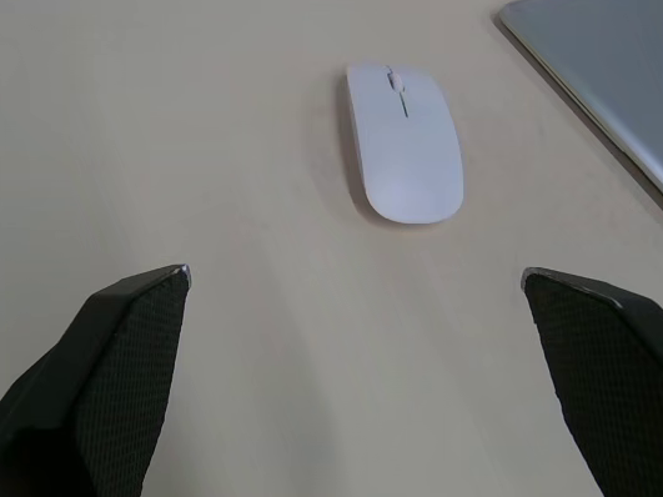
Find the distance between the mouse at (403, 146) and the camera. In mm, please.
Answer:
259 millimetres or so.
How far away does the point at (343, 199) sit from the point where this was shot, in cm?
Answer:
Estimated at 24.8 centimetres.
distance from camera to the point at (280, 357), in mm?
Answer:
Somewhere near 199 millimetres.
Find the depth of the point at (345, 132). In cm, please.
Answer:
Roughly 27.1 centimetres from the viewpoint.
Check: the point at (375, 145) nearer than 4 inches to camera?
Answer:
no
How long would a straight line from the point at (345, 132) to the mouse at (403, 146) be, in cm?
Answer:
I'd say 3.5 centimetres.
